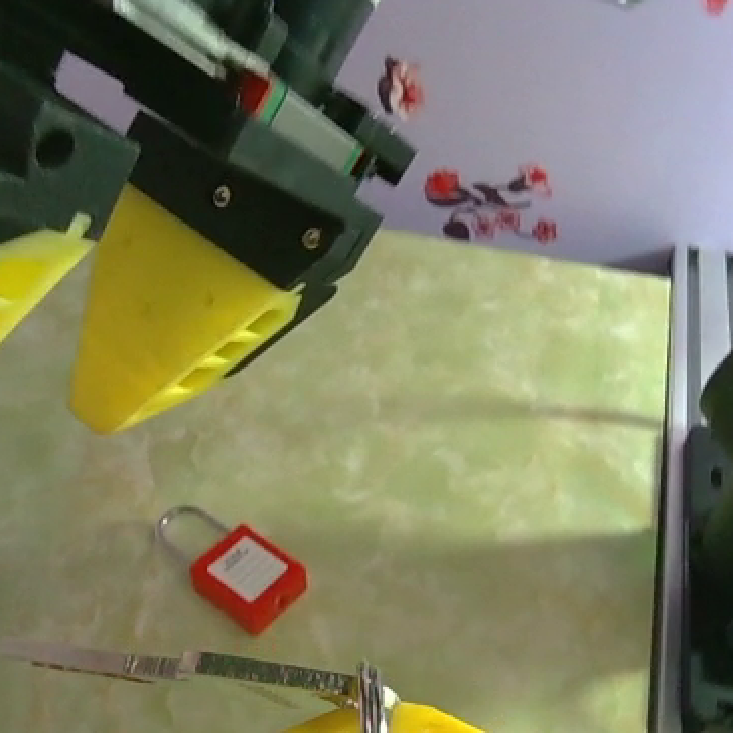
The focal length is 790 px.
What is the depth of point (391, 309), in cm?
57.6
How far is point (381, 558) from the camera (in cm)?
42.4
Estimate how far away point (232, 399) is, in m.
0.506
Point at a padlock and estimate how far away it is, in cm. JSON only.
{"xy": [244, 574], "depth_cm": 39.0}
